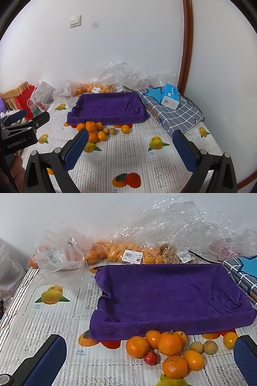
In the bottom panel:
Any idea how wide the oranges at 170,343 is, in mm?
approximately 42mm
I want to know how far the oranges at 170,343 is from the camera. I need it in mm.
approximately 316mm
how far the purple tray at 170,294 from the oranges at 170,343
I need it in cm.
approximately 18.7cm
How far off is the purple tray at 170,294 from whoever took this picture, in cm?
approximately 48.9cm
